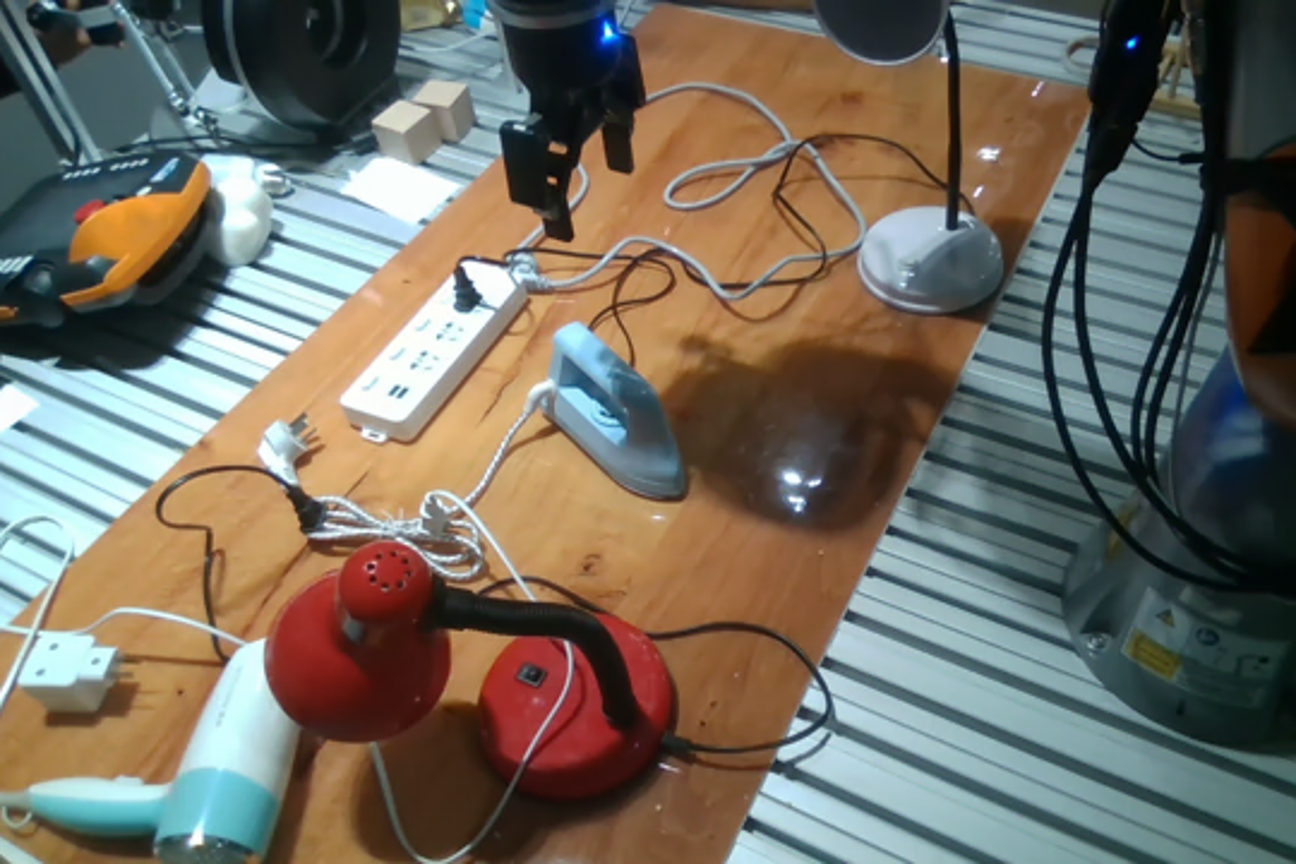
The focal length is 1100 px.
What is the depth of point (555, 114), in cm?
74.1
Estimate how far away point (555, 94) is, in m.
0.735
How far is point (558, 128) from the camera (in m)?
0.749
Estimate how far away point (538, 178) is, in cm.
74.3
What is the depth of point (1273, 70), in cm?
47.7
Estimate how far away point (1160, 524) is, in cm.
70.5
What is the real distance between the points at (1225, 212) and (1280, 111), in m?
0.052
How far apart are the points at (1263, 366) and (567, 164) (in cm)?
46.5
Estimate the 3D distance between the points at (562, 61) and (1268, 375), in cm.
46.2
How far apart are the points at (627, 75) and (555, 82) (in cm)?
10.4
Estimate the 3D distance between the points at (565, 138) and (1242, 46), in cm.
43.9
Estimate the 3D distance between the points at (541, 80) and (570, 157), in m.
0.057
